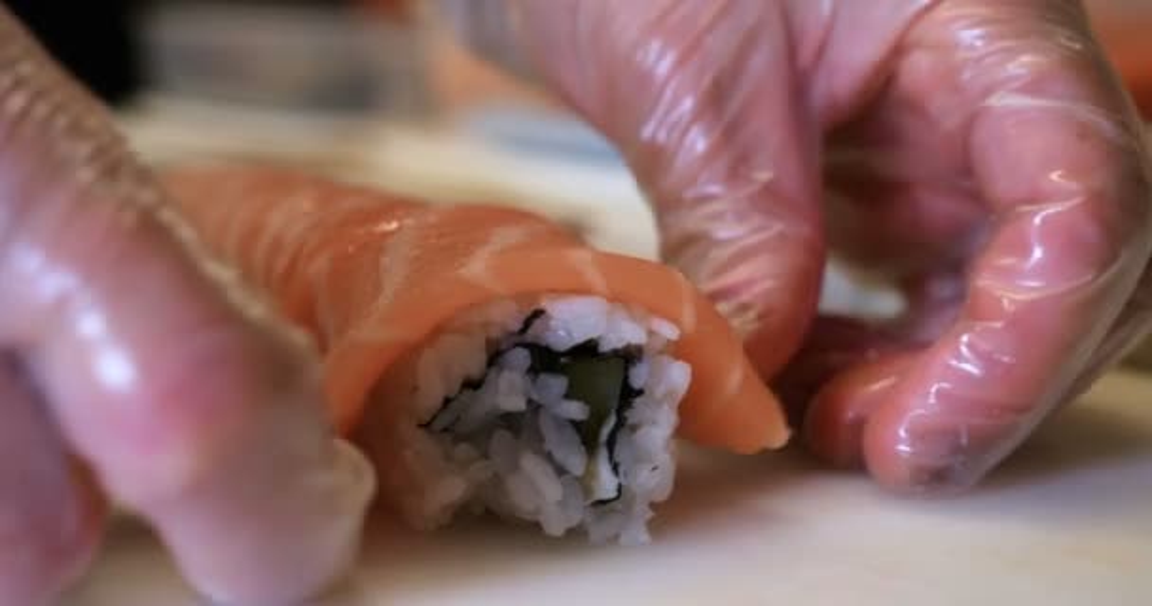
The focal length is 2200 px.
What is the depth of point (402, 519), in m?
0.308
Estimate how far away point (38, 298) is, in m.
0.249
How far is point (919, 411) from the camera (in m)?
0.308
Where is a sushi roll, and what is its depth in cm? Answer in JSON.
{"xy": [491, 349], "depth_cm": 29.9}
